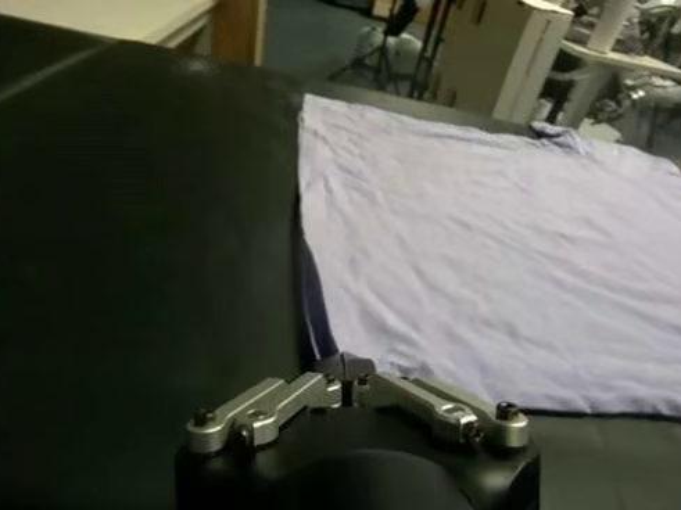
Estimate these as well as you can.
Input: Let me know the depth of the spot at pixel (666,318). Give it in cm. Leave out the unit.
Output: 34.9
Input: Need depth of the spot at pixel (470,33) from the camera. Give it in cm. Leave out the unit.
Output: 157.0
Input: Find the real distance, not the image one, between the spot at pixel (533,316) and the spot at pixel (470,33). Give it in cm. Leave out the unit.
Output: 151.8
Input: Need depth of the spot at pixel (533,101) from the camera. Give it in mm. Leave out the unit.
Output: 1318
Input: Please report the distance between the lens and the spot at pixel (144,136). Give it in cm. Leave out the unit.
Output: 40.1
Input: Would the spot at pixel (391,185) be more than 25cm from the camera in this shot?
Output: yes
